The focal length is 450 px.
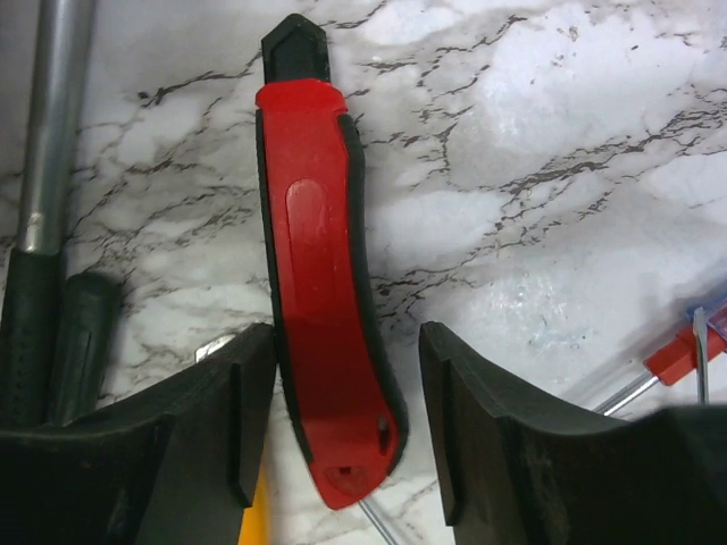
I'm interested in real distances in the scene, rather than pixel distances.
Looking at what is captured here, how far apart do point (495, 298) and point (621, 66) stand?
0.083 meters

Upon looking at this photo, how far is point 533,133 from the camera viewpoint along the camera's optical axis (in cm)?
14.3

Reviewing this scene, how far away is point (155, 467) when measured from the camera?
0.065 m

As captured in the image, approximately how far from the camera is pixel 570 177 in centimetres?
14.6

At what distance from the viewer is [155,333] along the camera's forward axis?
0.540 feet

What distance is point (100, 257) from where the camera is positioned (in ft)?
0.518

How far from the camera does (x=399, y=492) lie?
17.8 cm

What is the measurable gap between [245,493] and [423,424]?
0.257 ft

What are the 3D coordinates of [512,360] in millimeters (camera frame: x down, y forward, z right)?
(31, 162, 53)

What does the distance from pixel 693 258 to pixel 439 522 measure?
0.139 metres

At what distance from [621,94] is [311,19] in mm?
100

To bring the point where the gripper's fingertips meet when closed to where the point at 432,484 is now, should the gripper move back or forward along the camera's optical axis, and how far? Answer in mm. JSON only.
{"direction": "forward", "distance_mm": 28}

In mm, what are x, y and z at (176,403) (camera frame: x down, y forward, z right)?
(24, 82, -35)

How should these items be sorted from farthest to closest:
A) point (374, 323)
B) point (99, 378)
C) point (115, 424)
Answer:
1. point (99, 378)
2. point (374, 323)
3. point (115, 424)

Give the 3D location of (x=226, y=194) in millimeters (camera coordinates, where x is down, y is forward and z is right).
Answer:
(-27, 151, -47)

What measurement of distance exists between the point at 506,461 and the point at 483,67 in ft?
0.392

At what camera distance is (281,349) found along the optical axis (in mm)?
135

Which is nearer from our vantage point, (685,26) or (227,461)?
(227,461)

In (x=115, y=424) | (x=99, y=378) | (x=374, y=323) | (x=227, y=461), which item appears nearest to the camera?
(x=115, y=424)

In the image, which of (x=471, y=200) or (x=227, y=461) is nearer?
(x=227, y=461)

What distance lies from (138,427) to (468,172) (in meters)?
0.120

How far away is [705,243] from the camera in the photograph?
0.491 ft

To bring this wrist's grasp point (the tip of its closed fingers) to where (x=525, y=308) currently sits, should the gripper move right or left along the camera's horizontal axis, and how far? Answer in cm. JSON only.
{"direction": "right", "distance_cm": 6.2}

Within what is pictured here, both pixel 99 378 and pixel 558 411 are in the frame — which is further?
pixel 99 378

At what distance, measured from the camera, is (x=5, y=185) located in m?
0.153

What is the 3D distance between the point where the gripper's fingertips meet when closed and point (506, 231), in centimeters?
6.3

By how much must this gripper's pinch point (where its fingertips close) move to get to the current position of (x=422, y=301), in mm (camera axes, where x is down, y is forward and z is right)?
(-10, 9, 26)
